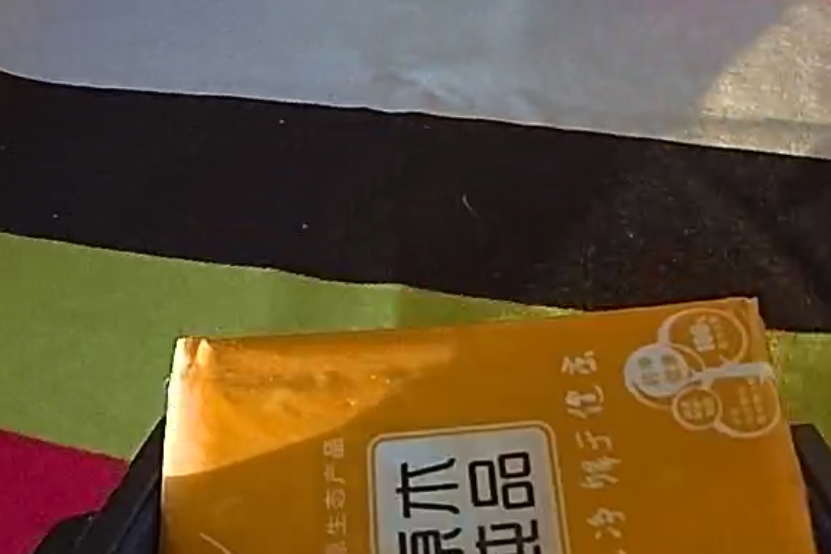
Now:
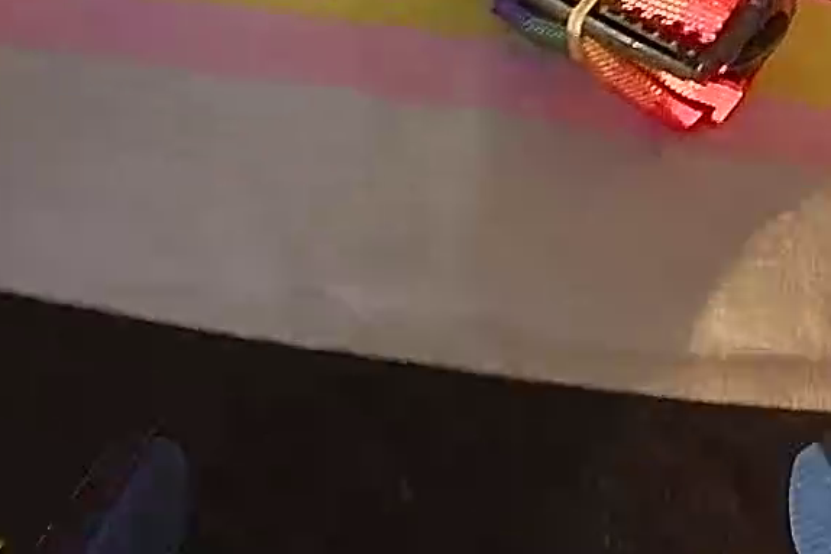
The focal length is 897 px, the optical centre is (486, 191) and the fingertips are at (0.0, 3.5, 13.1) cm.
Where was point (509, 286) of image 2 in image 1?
[551, 71]
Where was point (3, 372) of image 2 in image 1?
[145, 142]
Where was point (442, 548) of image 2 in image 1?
[493, 239]
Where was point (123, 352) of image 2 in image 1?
[244, 122]
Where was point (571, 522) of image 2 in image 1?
[597, 225]
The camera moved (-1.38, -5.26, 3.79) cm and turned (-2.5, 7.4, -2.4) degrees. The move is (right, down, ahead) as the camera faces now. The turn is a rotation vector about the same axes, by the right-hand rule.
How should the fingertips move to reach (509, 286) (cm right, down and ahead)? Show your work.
Same point in image 1: (551, 71)
Lens distortion: small
Corrected for the turn = (551, 71) rotated by (2.5, -7.4, 2.4) degrees = (441, 31)
Parallax in y = 31 − 286 = -255 px
Pixels from centre = 31 − 191 = -160 px
Depth = (focal length × move down − pixels from centre × move ahead) / parallax = (897 × (-5.26) − (-160) × 3.79) / (-255) = (-4718.22 − (-606.4)) / (-255) = -4111.82 / (-255) = 16.1 cm
Right of the camera = (x − centre x) × depth / focal length = (509 − 486) × 16.1 / 897 = 0.4 cm
Down from the camera = (y − centre y) × depth / focal length = (286 − 191) × 16.1 / 897 = 1.7 cm
Offset = (right, down, depth) − fingertips = (0.4, 1.7, 16.1) − (0.0, 3.5, 13.1) = (0.4, -1.8, 3.0) cm
Between the fingers? no
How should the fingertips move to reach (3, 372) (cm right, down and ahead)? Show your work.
Same point in image 1: (145, 142)
Lens distortion: too large to triangulate
Depth ≈ 13.3 cm
Right of the camera ≈ -8.1 cm
Down from the camera ≈ 3.0 cm
Offset = (right, down, depth) − fingertips = (-8.1, 3.0, 13.3) − (0.0, 3.5, 13.1) = (-8.1, -0.5, 0.2) cm
Between the fingers? no
